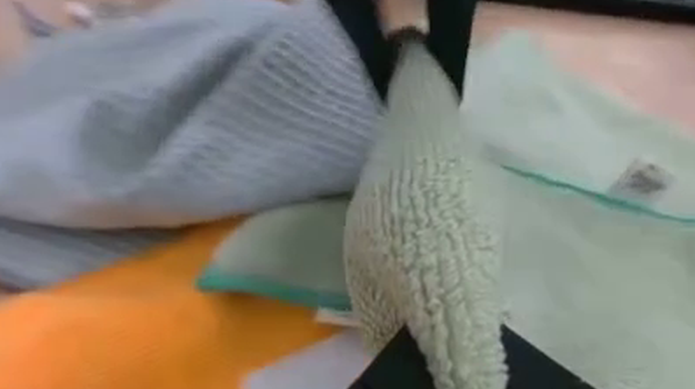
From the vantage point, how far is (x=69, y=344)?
0.577 ft

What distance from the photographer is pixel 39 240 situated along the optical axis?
21.9 cm

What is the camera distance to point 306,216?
0.725ft

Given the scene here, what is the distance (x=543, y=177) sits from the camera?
28.3cm

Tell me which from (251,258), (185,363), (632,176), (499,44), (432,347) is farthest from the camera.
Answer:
(499,44)

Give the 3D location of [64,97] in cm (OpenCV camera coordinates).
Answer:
(-12.5, -4.2, 26.3)

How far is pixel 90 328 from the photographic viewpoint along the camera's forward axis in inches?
7.14

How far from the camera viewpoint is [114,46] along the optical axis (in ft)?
0.948

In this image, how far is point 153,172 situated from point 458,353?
0.559 ft

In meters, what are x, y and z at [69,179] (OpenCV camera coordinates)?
(-0.107, -0.005, 0.227)

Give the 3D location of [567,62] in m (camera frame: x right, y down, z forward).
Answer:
(0.178, -0.106, 0.452)

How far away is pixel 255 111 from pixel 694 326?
0.665ft

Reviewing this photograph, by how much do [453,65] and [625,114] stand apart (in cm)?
24.9

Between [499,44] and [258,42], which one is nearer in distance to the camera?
[258,42]

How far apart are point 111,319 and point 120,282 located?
0.066 feet

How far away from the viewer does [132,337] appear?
180mm

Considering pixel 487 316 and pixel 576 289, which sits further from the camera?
pixel 576 289

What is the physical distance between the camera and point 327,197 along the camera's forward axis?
232mm

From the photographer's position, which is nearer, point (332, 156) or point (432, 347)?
point (432, 347)

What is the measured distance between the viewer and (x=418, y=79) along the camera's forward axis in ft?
0.526

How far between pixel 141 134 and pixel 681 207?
266mm

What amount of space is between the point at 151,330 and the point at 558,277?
155mm

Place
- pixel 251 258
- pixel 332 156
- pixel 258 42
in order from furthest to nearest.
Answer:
1. pixel 258 42
2. pixel 332 156
3. pixel 251 258
